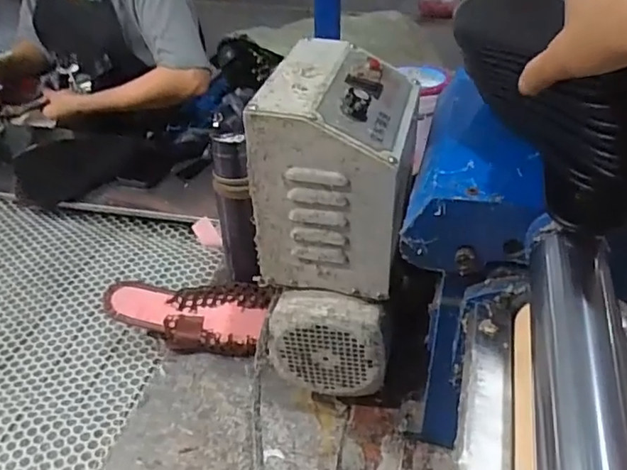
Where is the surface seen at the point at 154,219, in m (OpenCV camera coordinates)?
(-0.283, -0.029, 1.044)

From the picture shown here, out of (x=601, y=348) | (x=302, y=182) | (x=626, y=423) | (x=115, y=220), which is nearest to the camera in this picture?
(x=626, y=423)

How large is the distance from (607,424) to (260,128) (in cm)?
35.4

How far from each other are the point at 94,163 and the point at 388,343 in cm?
66.5

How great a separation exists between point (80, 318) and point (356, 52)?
0.55m

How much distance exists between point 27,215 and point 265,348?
61.3 cm

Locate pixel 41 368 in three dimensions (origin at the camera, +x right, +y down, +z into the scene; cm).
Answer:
(-36.2, 17.8, 79.1)

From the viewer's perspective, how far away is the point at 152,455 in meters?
0.64

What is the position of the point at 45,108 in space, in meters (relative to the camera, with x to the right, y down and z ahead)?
(-0.523, -0.249, 1.160)

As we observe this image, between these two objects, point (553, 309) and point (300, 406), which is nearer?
point (553, 309)

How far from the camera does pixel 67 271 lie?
92.0 cm

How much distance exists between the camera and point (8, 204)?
1.05 m

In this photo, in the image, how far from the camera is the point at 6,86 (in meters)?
1.19

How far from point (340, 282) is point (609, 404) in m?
0.34

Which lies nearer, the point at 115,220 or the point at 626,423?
the point at 626,423

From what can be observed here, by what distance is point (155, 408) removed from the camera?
2.276 feet

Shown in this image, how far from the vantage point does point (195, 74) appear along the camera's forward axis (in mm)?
1124

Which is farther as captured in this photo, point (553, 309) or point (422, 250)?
point (422, 250)

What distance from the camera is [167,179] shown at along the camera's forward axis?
1131 millimetres

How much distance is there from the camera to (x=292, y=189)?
54.1 cm

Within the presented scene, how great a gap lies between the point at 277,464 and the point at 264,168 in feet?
1.08

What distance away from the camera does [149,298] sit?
30.16 inches

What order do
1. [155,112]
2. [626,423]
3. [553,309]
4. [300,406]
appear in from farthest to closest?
[155,112] → [300,406] → [553,309] → [626,423]
